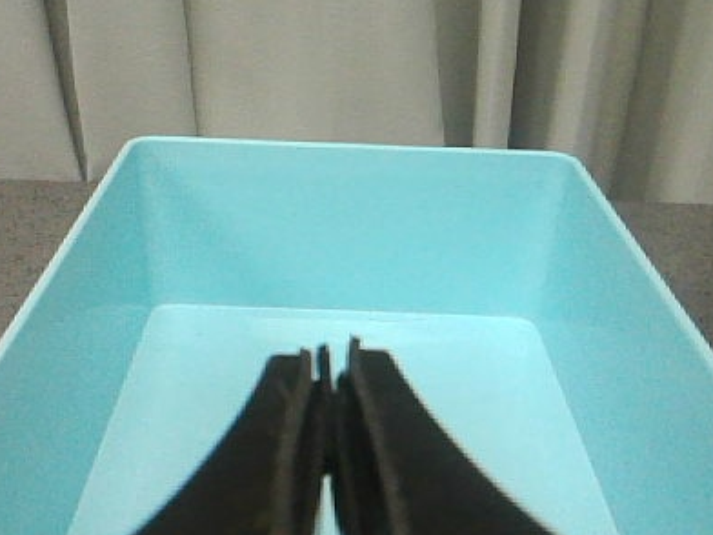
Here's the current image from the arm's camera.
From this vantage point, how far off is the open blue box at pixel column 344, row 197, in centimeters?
Estimated at 48.7 cm.
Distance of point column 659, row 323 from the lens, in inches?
Estimated at 13.8 in.
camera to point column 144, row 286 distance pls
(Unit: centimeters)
Maybe 48.7 cm.
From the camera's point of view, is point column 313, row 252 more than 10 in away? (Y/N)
Y
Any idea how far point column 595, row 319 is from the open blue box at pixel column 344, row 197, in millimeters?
It's about 148 mm.
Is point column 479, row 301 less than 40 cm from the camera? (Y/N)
N
